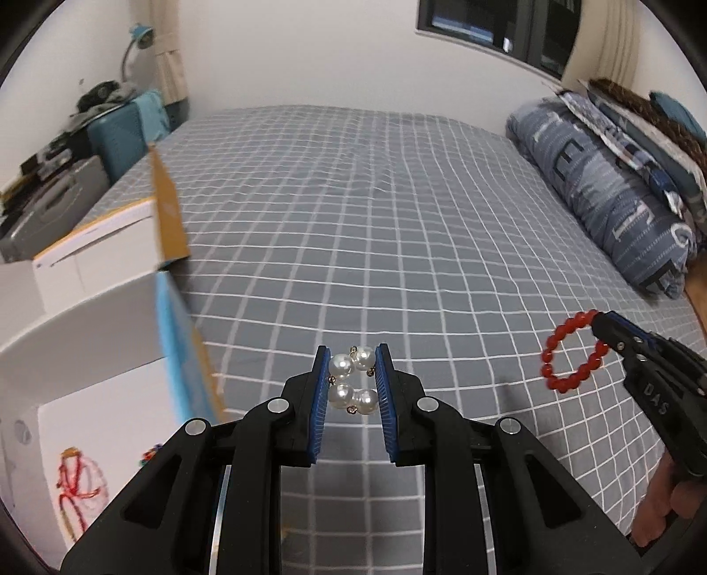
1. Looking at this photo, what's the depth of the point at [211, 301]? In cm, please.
32.2cm.
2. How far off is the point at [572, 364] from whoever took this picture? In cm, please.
28.6cm.
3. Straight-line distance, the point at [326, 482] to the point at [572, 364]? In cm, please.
35.9cm.
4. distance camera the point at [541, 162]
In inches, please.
29.4in.
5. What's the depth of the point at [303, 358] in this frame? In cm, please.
28.2cm.
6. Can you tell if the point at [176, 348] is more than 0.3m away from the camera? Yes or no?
No.
